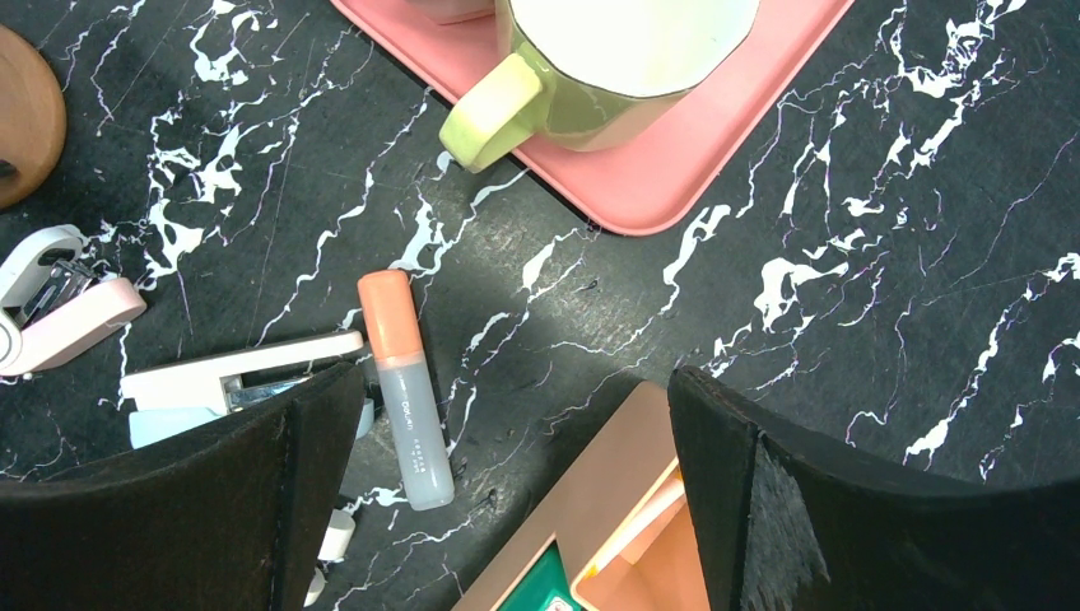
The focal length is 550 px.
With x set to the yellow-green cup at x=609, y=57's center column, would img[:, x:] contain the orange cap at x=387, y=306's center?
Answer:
no
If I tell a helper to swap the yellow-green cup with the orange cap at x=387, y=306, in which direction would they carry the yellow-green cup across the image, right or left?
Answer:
left
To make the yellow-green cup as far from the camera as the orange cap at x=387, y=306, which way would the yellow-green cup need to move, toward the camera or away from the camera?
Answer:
away from the camera
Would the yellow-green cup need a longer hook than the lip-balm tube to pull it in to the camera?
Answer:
no
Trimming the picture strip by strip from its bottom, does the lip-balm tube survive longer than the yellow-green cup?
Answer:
no
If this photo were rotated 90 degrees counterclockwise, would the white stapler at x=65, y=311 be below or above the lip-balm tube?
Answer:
below
